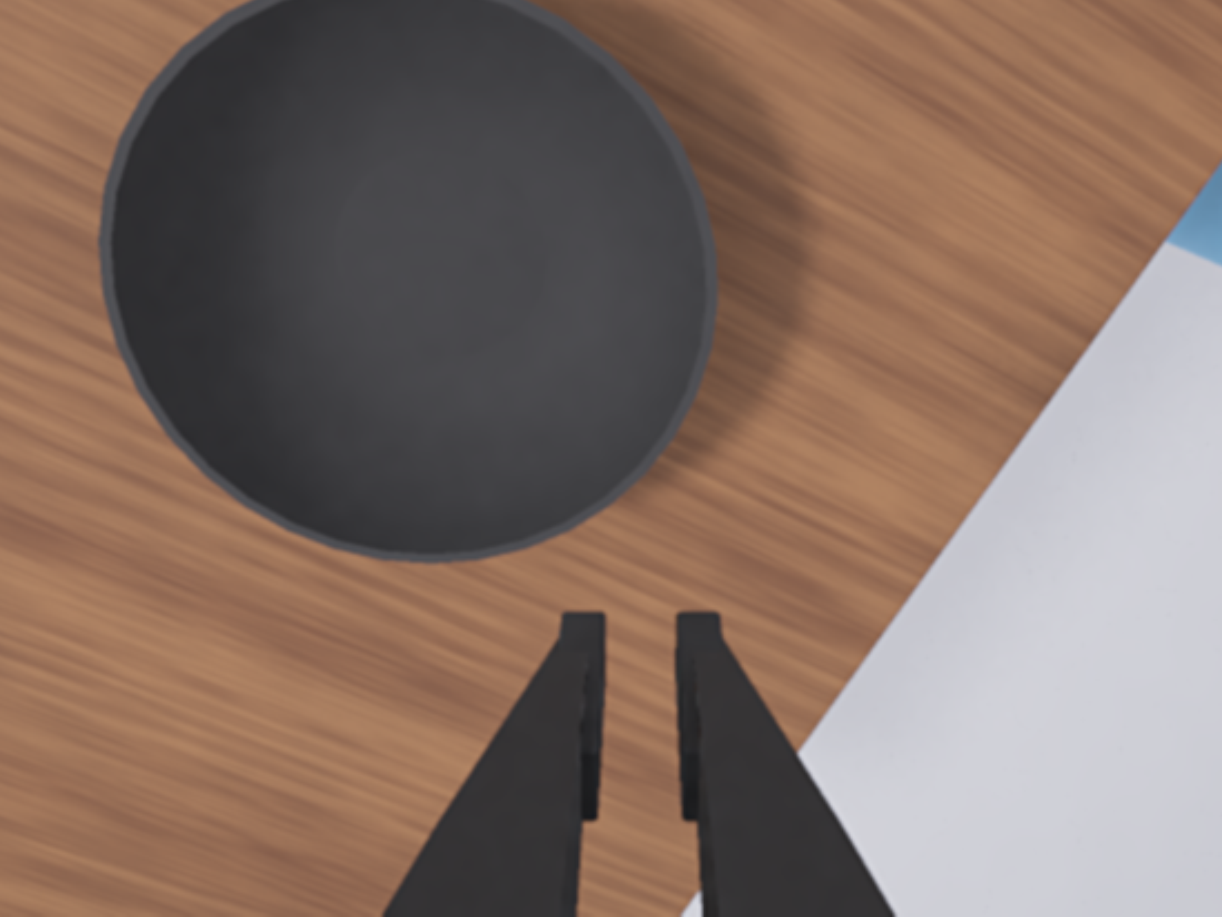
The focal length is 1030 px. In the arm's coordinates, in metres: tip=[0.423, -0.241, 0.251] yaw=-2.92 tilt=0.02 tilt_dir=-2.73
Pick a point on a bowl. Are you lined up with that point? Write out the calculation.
Bowl: at (408, 265)
Spot straight below the gripper: (629, 320)
Gap right in the image ≈ -0.065 m
Gap up in the image ≈ 0.014 m
Image right, in the arm's axes = (cos(yaw), sin(yaw)) = (cos(-2.92), sin(-2.92)) = (-0.976, -0.220)
Image up, in the arm's axes = (-sin(yaw), cos(yaw)) = (0.220, -0.976)
Move = gap right * image right + gap up * image up = -0.065 * (-0.976, -0.220) + 0.014 * (0.220, -0.976) = (0.067, 0.001) m
Goal = tip + move = (0.423, -0.241) + (0.067, 0.001) = (0.490, -0.240) m
Length of the move = sqrt(0.067^2 + 0.001^2) = 0.067 m
Lined up (within 0.02 m)? 0.067 >= 0.02, so no
